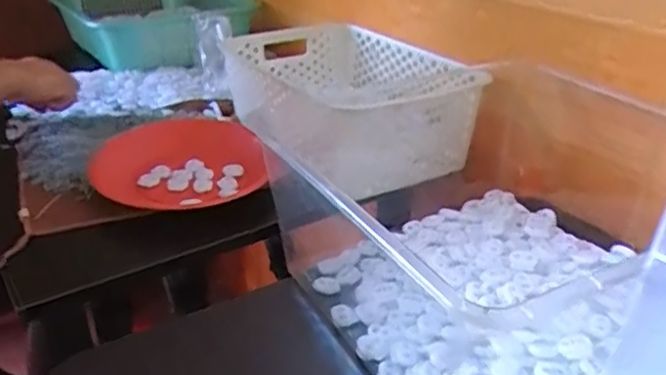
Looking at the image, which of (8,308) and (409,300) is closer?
(409,300)

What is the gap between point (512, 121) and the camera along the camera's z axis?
611mm

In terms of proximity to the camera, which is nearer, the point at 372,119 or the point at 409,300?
the point at 409,300

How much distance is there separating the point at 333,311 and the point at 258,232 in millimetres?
150

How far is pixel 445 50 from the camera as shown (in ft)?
3.719

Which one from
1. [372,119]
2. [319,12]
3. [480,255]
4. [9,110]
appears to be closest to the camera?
[480,255]

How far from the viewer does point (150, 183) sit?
0.685m

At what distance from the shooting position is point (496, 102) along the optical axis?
63.6 centimetres

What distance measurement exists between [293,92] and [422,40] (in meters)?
0.506

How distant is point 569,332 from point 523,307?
0.122ft

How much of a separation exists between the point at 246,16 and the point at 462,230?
0.828 metres

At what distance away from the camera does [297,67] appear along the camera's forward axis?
0.926m

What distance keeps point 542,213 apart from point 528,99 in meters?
0.112

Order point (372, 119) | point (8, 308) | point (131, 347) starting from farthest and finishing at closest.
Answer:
point (8, 308) → point (372, 119) → point (131, 347)

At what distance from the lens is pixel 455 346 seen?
0.442 metres

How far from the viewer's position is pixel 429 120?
0.660 metres

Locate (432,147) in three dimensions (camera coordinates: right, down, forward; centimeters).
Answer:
(10.9, -4.3, 68.1)

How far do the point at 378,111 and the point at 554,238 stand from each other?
0.218 m

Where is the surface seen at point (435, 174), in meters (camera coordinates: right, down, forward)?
(0.116, -0.015, 0.705)

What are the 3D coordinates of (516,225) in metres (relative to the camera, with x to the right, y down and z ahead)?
(0.173, 0.035, 0.586)

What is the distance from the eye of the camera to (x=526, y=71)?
56.6cm

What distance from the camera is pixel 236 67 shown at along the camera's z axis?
881 millimetres

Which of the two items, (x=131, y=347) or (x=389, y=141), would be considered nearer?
(x=131, y=347)
